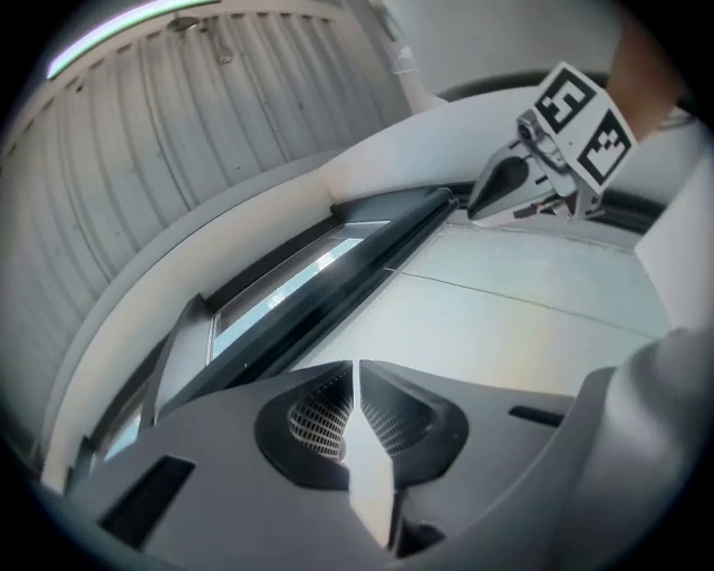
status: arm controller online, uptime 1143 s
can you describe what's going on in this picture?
a fisheye view looks past a dark gripper at the bottom toward a pale surface and a window with a dark frame. at the upper right there's another gripper-like device with black and white markers on it, and a ribbed, pale surface curves across the upper left.
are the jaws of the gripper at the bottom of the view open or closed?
nearly closed
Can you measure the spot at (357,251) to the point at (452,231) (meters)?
0.330
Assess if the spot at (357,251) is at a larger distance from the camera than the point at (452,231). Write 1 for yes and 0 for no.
0
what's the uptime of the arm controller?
1143 s
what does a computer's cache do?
it keeps recently or often used data close at hand so it can be fetched faster.
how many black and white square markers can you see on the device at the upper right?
there are two of them in view.
